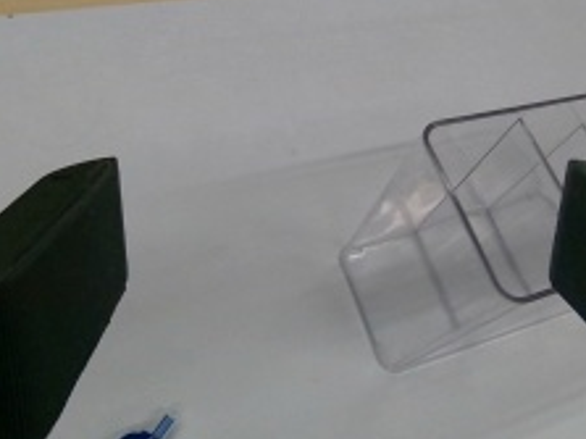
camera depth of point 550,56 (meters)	0.351
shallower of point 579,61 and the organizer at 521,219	organizer at 521,219
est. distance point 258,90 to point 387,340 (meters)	0.143
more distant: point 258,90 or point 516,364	point 258,90
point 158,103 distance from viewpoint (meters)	0.284
